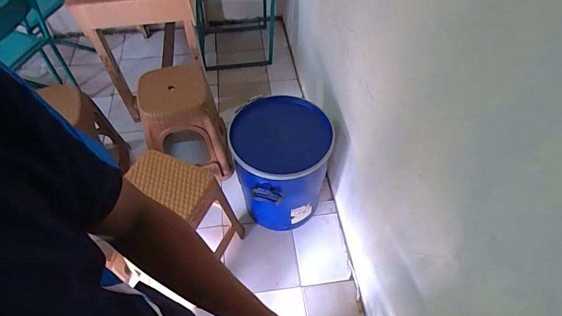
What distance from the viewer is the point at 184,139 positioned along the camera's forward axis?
1800mm

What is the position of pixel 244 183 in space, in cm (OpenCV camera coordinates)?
(-13.0, 9.1, 127.4)

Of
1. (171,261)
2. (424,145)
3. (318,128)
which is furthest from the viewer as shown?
(318,128)

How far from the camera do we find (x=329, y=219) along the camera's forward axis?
1.556 metres

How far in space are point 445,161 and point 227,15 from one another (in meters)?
1.962

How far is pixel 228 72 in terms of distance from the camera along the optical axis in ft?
6.635

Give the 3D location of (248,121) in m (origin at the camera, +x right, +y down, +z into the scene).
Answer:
(-0.114, -0.128, 1.269)

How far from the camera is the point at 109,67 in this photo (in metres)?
1.571

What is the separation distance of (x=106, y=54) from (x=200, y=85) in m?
0.486

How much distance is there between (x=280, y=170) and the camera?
1.153 m

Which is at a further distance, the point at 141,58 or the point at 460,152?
the point at 141,58

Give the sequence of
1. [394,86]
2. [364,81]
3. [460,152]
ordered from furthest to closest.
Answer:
[364,81] > [394,86] > [460,152]

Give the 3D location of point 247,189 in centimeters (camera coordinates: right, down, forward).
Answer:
(-11.8, 11.1, 127.1)

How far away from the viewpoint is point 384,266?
106.8cm

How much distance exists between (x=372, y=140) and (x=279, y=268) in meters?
0.752

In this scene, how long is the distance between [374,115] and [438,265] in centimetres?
44.3

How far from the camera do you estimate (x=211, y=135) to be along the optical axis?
1422 mm

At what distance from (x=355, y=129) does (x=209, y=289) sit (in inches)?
31.95

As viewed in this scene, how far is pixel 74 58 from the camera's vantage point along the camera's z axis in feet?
6.837

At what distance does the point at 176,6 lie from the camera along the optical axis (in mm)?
1376

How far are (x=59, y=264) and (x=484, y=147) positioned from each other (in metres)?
0.639

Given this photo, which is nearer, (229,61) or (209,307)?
(209,307)

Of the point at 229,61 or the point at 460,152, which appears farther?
the point at 229,61
